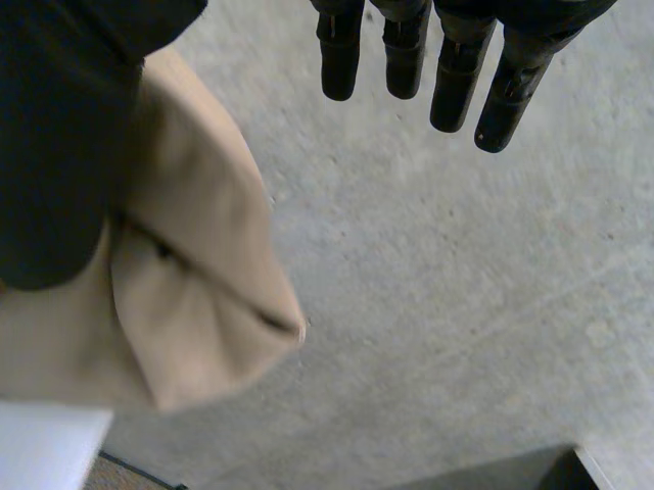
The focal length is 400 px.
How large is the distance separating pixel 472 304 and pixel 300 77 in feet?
1.488

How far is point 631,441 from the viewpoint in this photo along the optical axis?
2.982ft

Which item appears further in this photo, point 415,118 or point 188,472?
point 188,472

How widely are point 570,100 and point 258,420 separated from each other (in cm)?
75.1

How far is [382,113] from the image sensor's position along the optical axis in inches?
19.87

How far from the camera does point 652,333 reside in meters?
0.734

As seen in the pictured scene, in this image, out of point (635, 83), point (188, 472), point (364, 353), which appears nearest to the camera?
point (635, 83)

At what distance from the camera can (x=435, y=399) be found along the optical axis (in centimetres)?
79.1

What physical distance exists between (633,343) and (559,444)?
0.312m

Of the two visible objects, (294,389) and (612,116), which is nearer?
(612,116)

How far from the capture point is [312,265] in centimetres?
61.4

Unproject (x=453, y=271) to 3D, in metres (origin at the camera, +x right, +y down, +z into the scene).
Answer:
(0.204, 0.046, 0.634)

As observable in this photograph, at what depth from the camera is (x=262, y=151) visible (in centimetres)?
52.0

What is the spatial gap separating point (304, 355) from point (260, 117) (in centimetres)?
41.5

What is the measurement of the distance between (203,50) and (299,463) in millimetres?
828

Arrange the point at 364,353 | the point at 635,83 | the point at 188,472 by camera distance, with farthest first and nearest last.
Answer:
the point at 188,472 > the point at 364,353 > the point at 635,83

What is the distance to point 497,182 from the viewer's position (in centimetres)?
56.1

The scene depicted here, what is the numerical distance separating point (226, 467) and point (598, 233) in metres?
0.848

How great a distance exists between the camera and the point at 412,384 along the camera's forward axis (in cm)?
76.4

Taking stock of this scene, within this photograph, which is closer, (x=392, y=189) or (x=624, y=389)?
(x=392, y=189)

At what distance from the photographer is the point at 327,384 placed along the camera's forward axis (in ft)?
2.466

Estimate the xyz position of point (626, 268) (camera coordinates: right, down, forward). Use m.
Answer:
(0.499, 0.045, 0.655)

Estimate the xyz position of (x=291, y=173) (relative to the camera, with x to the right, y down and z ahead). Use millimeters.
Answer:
(-42, -92, 537)
